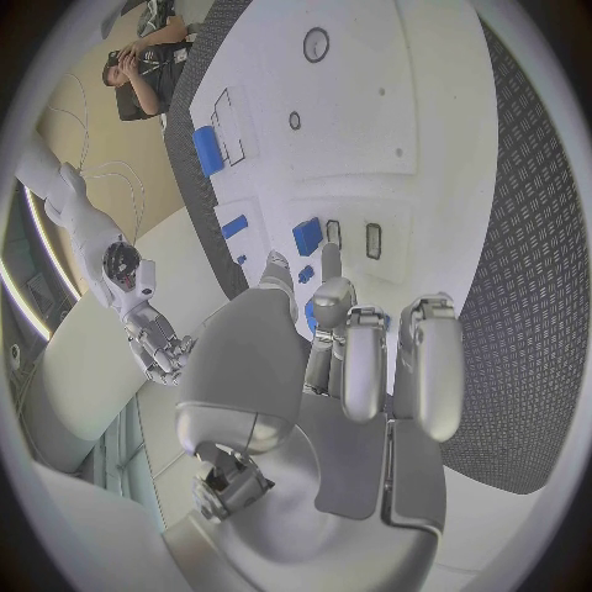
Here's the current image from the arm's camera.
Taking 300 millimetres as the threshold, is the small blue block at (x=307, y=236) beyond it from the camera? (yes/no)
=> No
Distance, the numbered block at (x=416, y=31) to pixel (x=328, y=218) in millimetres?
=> I don't see the numbered block anywhere in the frame.
